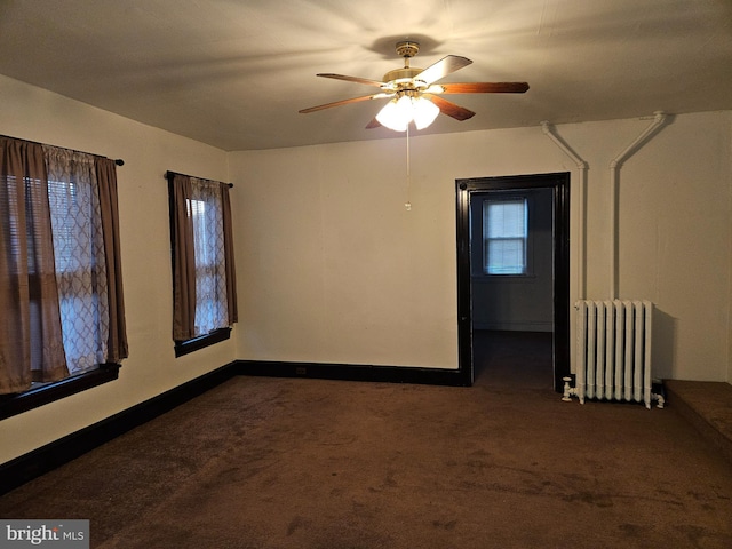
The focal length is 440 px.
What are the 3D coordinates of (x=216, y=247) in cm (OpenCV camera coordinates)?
(-154, -28, 458)

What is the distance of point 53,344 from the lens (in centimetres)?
280

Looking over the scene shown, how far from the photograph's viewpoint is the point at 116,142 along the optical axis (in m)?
3.46

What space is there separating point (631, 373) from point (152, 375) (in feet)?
13.5

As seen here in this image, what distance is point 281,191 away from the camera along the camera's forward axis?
481 cm

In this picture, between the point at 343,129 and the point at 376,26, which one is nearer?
the point at 376,26

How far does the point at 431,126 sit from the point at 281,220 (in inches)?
74.3

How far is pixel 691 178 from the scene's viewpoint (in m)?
3.80

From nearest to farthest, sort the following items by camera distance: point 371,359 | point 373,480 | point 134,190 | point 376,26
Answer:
1. point 376,26
2. point 373,480
3. point 134,190
4. point 371,359

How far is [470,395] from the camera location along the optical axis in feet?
13.7

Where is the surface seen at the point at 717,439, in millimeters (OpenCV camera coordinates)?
(2324, 1092, 2926)

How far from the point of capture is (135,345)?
3.62 metres

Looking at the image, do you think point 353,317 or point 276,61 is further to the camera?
point 353,317

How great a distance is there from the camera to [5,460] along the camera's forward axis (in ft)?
8.64

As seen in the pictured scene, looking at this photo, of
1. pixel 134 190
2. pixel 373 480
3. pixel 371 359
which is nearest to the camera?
pixel 373 480

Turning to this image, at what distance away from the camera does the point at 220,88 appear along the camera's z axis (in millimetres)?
2900

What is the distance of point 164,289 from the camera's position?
12.9ft

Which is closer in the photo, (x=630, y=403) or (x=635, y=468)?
(x=635, y=468)

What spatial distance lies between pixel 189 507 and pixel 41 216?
197 cm

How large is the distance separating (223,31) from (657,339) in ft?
13.6

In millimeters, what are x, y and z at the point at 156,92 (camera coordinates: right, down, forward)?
(-1399, -1216, 2951)

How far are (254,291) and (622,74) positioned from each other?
3.88 m

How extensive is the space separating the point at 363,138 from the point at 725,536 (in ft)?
12.9
